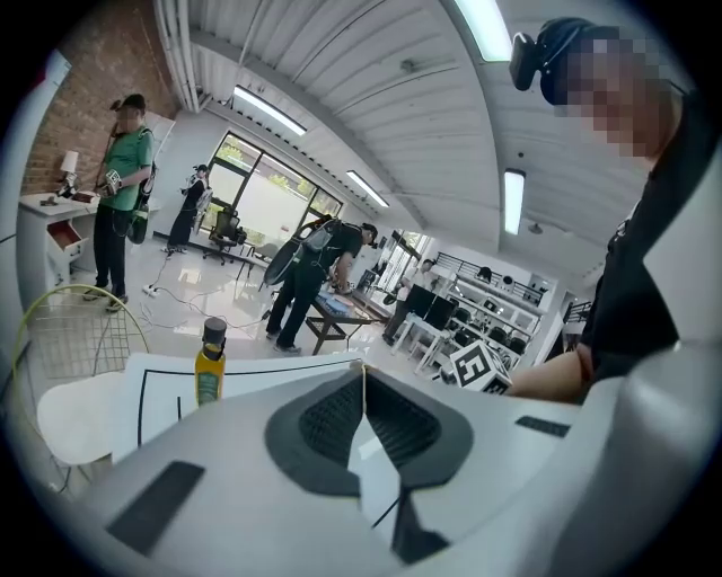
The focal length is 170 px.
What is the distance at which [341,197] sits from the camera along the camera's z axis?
454.0cm

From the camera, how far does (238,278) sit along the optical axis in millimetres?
2650

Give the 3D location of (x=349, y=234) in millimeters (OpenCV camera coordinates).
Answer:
(-110, -458, 1438)

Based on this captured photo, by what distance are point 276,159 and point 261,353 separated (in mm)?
4181

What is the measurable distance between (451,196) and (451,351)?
299.6 cm

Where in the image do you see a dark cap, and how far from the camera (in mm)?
[214, 328], 196 mm

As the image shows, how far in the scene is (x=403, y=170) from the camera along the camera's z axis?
2520mm

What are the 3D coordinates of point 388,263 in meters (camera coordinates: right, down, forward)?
(0.725, -0.665, 4.553)

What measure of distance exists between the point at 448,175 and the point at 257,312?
332.1 centimetres

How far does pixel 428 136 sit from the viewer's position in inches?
62.39

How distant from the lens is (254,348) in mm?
1478

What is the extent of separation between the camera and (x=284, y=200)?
3.793 m

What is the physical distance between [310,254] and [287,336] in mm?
842

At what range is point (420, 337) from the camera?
3.309m

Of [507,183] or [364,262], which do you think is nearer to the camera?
[507,183]

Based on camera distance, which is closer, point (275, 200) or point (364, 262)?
point (275, 200)

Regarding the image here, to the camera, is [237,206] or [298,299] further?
[237,206]

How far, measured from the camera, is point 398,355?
2.933 meters
